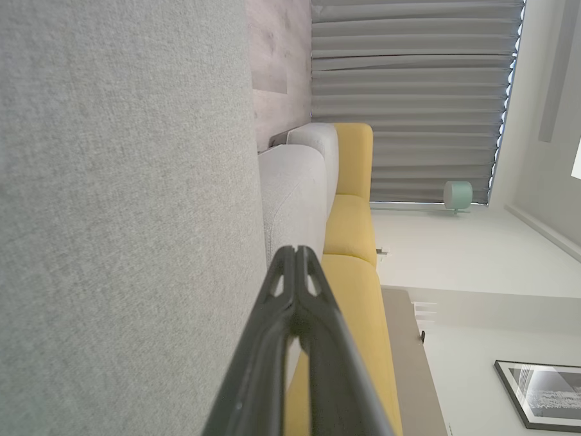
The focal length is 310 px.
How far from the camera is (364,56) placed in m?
3.30

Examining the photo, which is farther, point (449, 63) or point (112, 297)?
point (449, 63)

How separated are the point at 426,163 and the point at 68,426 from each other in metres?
3.84

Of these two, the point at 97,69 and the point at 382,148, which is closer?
the point at 97,69

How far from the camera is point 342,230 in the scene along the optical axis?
204.6 centimetres

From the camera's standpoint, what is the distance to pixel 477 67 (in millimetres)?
3152

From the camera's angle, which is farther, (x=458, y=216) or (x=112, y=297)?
(x=458, y=216)

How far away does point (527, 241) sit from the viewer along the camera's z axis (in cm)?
260.8

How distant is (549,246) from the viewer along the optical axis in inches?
98.52

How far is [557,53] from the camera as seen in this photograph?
2849 mm

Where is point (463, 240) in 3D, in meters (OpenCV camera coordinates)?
(1.485, 0.193, 2.657)

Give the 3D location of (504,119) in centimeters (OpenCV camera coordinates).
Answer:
(221.8, -102.2, 321.2)

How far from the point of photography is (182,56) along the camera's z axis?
0.21 m

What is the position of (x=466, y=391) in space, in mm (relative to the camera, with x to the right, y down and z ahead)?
(908, 895, 1543)

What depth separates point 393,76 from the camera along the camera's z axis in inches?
130.51

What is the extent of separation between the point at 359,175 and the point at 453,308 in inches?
53.35

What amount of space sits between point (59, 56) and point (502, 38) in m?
4.01

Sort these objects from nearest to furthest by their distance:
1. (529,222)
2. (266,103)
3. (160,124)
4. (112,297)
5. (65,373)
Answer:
(65,373)
(112,297)
(160,124)
(266,103)
(529,222)

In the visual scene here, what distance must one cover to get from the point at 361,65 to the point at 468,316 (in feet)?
8.72

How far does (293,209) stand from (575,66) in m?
3.31

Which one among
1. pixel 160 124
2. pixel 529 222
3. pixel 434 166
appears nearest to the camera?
pixel 160 124

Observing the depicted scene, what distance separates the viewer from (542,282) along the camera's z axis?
200.2cm

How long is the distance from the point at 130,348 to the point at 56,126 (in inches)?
4.38
